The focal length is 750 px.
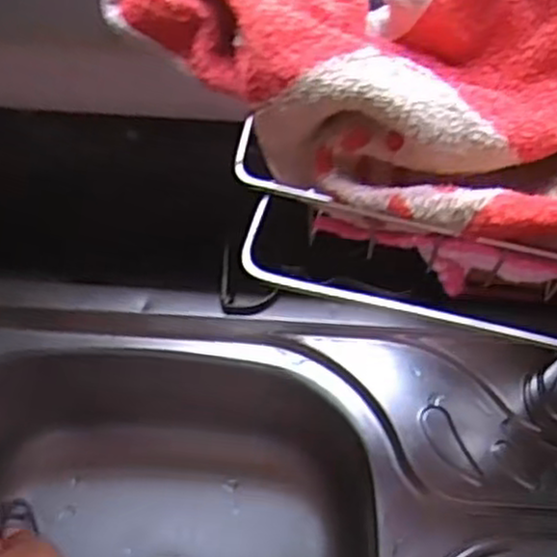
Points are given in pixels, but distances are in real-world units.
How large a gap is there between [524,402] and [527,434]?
2.0 cm

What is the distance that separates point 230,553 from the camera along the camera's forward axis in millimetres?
583

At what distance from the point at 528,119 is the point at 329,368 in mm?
276

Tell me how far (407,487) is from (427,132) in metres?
0.284

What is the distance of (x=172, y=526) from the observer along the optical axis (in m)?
0.595

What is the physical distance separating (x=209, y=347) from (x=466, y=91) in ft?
0.977

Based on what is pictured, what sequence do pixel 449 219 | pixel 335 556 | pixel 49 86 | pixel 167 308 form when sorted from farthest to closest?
pixel 335 556 → pixel 167 308 → pixel 49 86 → pixel 449 219

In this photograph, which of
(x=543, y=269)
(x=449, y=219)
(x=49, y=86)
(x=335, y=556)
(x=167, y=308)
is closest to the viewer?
(x=449, y=219)

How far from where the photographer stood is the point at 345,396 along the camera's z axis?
46.9 centimetres

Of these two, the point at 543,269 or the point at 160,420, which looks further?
the point at 160,420

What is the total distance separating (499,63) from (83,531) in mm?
491

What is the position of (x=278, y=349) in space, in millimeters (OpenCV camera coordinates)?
(0, 47, 488)

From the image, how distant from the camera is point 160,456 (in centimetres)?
60.4

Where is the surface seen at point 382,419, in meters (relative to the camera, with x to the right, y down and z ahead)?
(0.064, 0.088, 0.459)

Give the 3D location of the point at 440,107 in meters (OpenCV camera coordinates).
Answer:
(0.046, -0.048, 0.217)

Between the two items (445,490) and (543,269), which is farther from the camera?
(445,490)

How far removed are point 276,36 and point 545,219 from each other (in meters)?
0.090

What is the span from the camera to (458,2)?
0.251 metres

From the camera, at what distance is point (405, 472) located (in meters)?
0.446

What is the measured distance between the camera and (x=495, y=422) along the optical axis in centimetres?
45.2

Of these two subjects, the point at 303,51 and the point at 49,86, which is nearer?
the point at 303,51

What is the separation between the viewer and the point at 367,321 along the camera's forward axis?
480 mm

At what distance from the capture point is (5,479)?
58.1 centimetres
